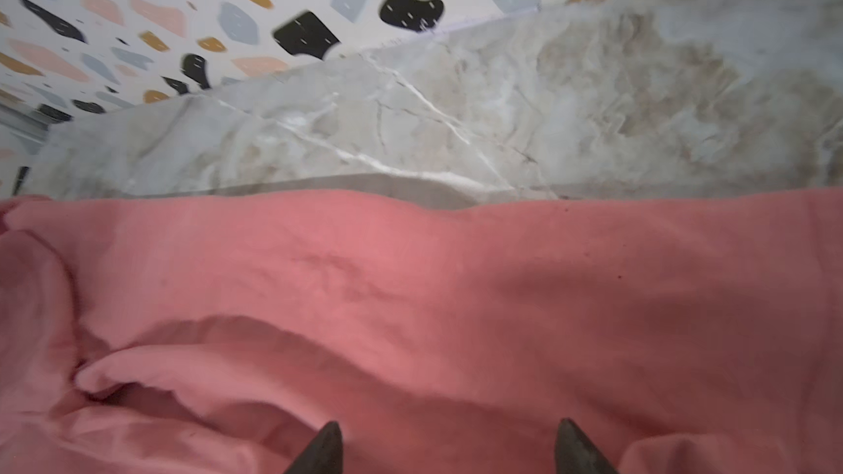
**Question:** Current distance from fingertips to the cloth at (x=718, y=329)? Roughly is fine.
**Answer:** 9 cm

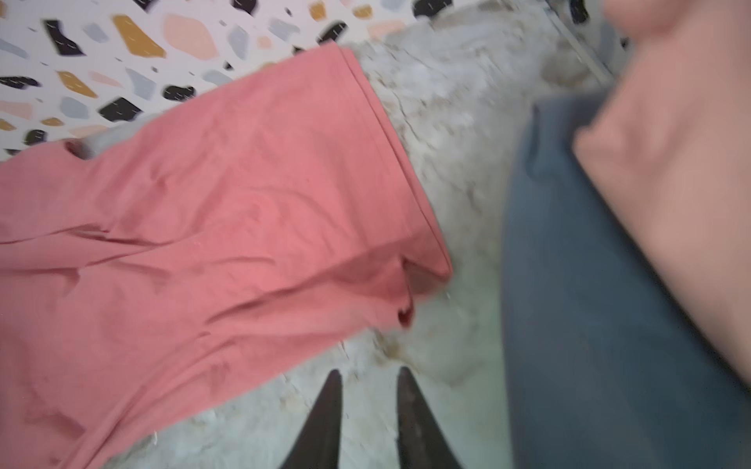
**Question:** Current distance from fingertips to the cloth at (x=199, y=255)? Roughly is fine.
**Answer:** 26 cm

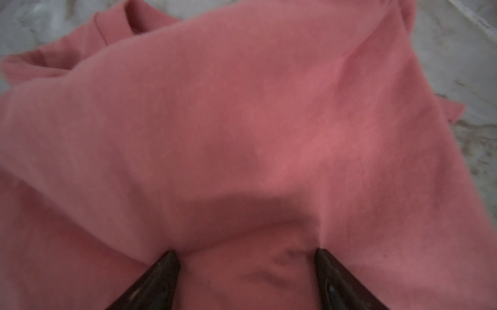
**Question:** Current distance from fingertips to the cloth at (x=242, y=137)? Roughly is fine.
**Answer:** 6 cm

